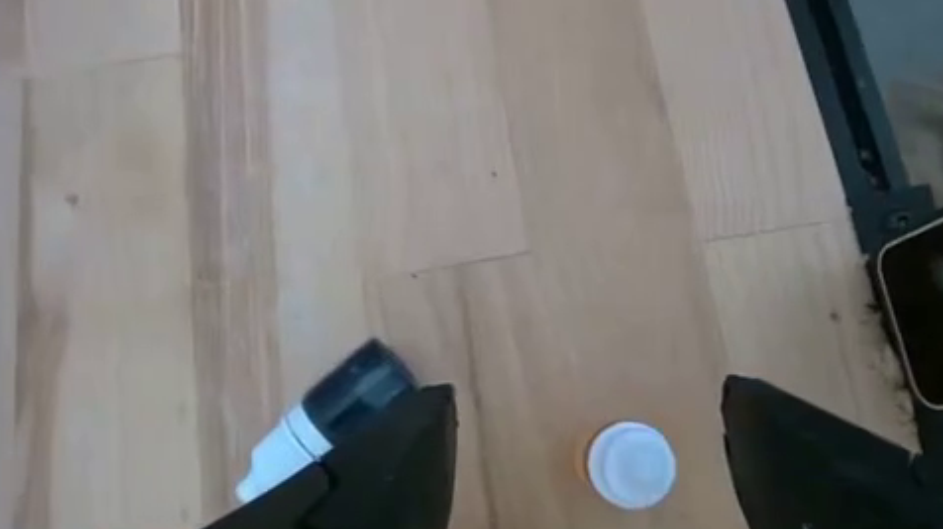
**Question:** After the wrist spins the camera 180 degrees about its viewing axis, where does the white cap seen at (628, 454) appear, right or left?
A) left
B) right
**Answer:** A

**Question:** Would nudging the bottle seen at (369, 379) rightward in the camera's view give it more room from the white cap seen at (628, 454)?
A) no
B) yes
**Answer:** A

